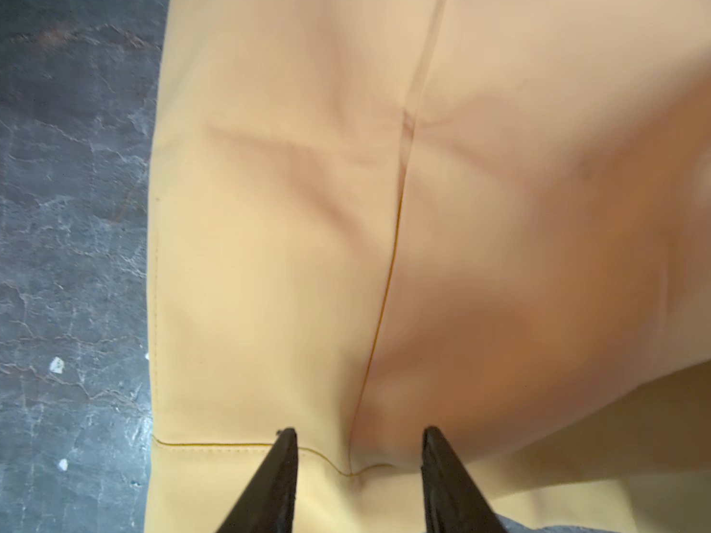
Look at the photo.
Query: Determine whether the surface at (262, 402) is located at a distance greater than 24 cm from the camera. Return a boolean.
Result: false
Query: Between the surface at (363, 321) and the surface at (25, 493), which is nearer the lens?
Result: the surface at (363, 321)
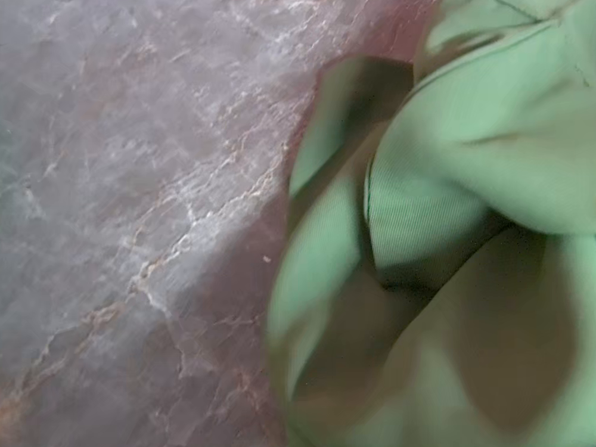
Query: Determine whether the surface at (47, 145) is located at a distance greater than 10 cm from the camera. Return a boolean.
Result: true
Query: Between the surface at (48, 160) and the surface at (395, 252), which is nearer the lens?
Result: the surface at (395, 252)
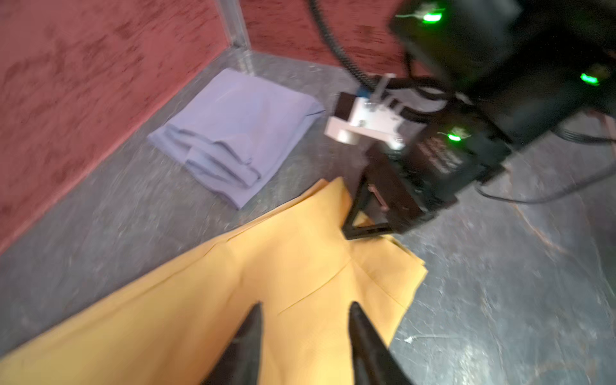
Query: Determine whether the surface at (455, 179) is located at a distance greater than 20 cm from the camera. Return a boolean.
Result: false
Query: Between the surface at (140, 267) and the surface at (67, 156), which is nearer the lens?
Result: the surface at (140, 267)
